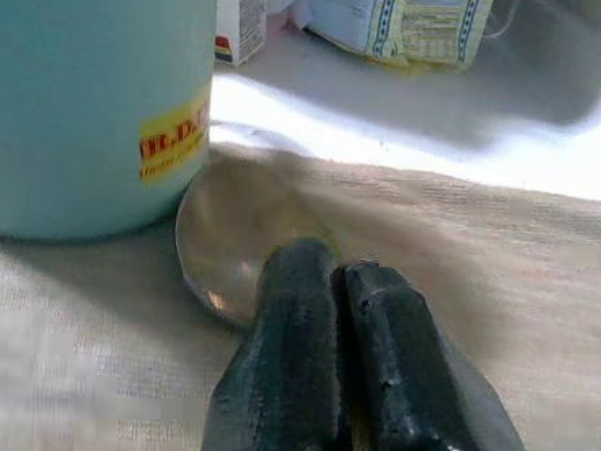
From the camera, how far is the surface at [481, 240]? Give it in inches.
It's roughly 6.0 in from the lens.

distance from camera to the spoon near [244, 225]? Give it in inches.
5.4 in from the camera.

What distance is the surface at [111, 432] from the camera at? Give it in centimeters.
The surface at [111, 432] sits about 9.0 cm away.

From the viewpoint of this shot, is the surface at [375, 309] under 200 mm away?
Yes

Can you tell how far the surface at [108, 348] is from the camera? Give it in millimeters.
Somewhere near 106 mm.

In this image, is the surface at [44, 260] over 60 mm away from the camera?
Yes

